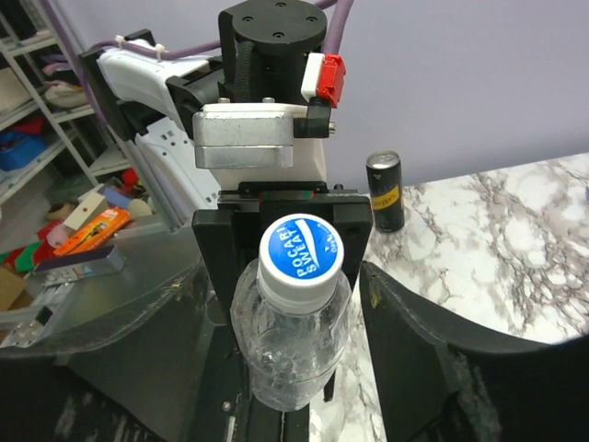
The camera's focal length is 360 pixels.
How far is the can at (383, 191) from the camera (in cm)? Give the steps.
Actual span: about 5.1 cm
Edges: (370, 193), (401, 190)
Apparent span = sqrt((401 - 370)^2 + (193 - 190)^2) = 31 px
Distance = focal length * actual span / apparent span = 360 * 5.1 / 31 = 59.2 cm
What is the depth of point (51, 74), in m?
1.968
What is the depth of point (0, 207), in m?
2.232
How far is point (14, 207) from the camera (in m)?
2.339
